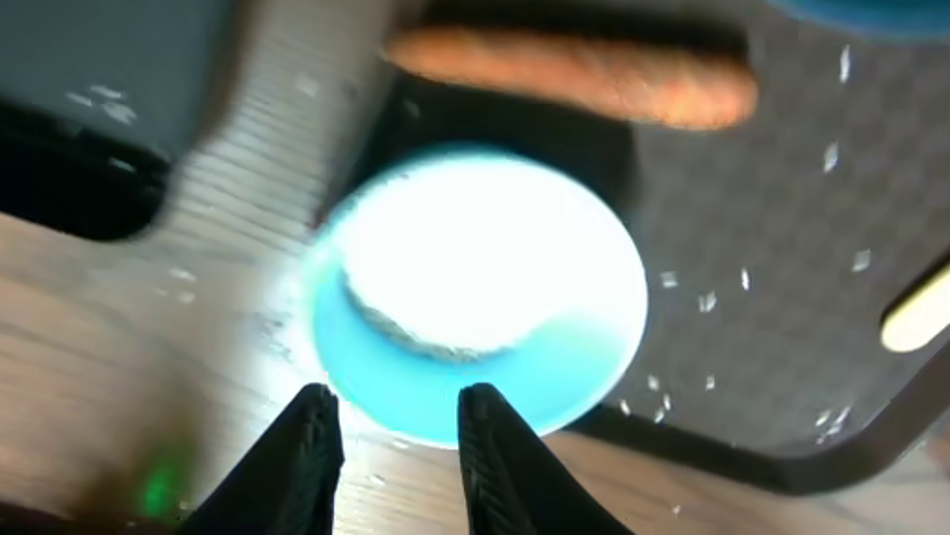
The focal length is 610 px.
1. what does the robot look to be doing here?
Reaching for a bowl
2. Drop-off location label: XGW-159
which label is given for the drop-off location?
The drop-off location label is XGW-159.
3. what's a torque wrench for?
It tightens a fastener to a set torque.
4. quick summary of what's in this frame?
A two-fingered black gripper is over a light blue bowl with white contents, next to a dark tray with a long orange item and scattered white bits, on a wood-look surface.
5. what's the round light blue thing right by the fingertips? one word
Bowl
6. Do I correct left or right to get aligned with the bowl seen at (472, 303)?
right
